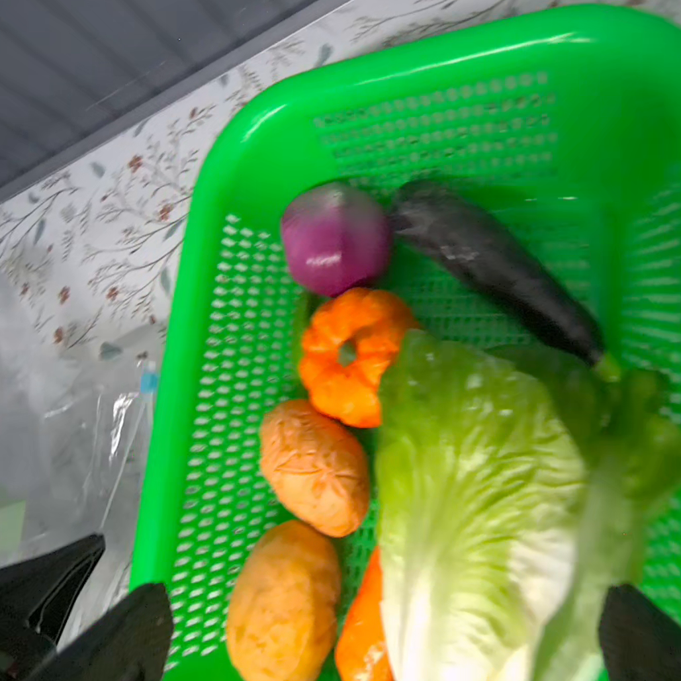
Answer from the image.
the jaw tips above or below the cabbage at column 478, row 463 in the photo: Below
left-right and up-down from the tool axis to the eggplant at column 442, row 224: 3.5 cm to the right; 3.5 cm up
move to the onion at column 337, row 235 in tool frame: 2.6 cm to the left; 2.9 cm up; 20.2 cm forward
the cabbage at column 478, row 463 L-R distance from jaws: 3.8 cm to the right
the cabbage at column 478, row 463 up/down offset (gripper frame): 2.8 cm down
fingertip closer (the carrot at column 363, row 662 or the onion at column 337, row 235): The carrot
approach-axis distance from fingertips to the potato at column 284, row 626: 9.4 cm
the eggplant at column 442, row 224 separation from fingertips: 20.7 cm
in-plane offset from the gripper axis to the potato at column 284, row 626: 5.3 cm to the left; 14.5 cm down
